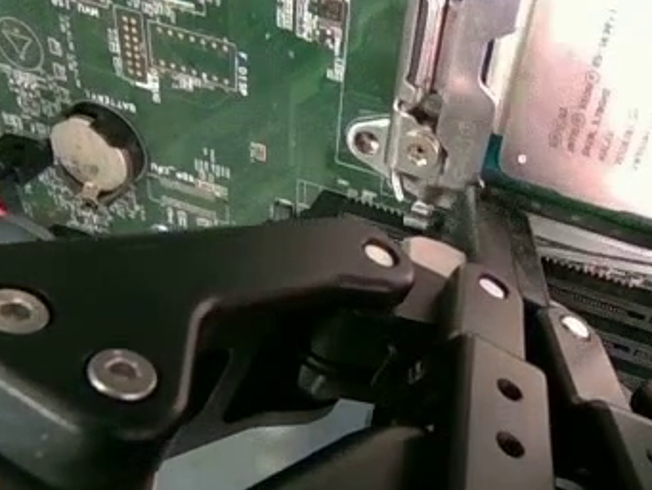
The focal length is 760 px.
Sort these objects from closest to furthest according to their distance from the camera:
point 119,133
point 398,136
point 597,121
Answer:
point 597,121
point 398,136
point 119,133

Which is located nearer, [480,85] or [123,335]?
[123,335]

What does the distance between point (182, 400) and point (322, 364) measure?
36mm

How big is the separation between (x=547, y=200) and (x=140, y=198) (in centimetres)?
10.5

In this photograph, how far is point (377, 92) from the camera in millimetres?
155

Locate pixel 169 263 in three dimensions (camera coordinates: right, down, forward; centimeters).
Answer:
(-1.8, 0.2, 9.3)

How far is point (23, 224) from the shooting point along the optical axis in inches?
8.63

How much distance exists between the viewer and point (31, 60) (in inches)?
7.38

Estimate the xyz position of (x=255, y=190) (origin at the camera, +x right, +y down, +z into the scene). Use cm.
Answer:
(-1.6, -1.3, 18.4)

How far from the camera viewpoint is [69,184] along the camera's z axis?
20.7 centimetres

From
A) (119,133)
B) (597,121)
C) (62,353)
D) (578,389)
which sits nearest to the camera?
(62,353)

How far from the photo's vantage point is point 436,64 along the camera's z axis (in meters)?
0.139

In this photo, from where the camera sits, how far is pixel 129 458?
7.2 centimetres

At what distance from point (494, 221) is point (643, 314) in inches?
1.78

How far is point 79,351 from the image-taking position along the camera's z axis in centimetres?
7.7

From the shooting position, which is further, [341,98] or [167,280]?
[341,98]

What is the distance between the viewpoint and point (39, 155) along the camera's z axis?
0.199 meters

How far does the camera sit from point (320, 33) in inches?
5.99

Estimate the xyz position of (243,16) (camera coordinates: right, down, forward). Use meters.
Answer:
(-0.016, -0.046, 0.157)

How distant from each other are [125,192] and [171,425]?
0.440 ft

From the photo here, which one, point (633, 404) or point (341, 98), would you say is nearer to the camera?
point (633, 404)

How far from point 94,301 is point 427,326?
48mm

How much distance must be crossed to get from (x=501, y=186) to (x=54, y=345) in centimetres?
9.6
